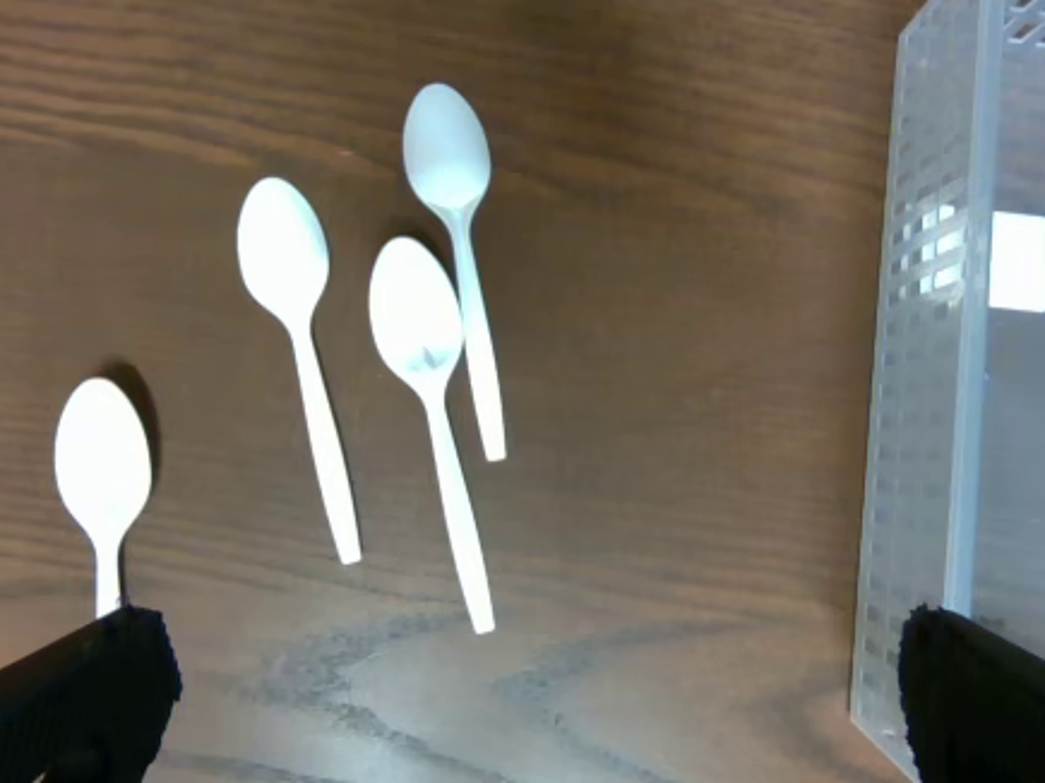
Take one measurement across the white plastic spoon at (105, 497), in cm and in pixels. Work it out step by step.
True size: about 3.3 cm
Edge pixels: (61, 497), (147, 497)
Size in the image = 147 - 61 = 86 px
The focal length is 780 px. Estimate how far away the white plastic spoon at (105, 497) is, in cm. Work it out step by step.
Distance = focal length * true size / size in the image = 780 * 3.3 / 86 = 29.9 cm
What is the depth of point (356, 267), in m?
0.339
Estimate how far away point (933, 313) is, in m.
0.300
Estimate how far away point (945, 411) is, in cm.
28.2
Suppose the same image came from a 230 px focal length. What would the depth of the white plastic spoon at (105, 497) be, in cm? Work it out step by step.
Distance = focal length * true size / size in the image = 230 * 3.3 / 86 = 8.8 cm
